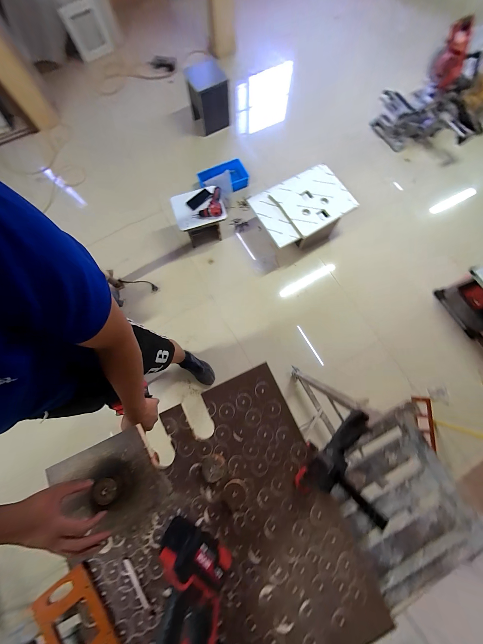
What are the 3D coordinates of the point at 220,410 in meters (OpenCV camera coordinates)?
(-0.049, 0.203, 0.521)

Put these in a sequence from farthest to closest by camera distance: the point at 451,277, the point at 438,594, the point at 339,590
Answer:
the point at 451,277
the point at 438,594
the point at 339,590

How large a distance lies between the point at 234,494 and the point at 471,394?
1616 millimetres

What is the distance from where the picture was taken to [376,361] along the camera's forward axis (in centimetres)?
152.5

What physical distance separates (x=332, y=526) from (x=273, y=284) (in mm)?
1300

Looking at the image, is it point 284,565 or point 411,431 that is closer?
point 284,565

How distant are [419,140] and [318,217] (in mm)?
1412

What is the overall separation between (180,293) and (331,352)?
1.15m

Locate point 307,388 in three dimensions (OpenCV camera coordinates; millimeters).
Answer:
(389, 393, 1340)

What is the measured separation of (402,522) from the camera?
475mm

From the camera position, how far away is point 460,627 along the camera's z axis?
933 mm

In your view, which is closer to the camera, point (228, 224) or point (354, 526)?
point (354, 526)

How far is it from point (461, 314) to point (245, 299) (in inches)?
54.21

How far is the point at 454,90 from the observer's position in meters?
1.58

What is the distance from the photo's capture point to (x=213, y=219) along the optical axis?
1.39 metres

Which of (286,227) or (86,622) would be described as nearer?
(86,622)

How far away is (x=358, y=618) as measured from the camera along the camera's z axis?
0.43 meters

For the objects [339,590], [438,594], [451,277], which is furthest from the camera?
[451,277]

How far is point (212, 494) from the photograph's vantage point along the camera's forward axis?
47.9 cm

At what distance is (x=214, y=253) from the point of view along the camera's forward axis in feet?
5.35

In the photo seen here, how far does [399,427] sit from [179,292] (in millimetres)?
1405

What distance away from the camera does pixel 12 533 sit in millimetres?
368

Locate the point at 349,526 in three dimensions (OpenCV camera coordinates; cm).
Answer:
(22.3, 42.2, 46.7)
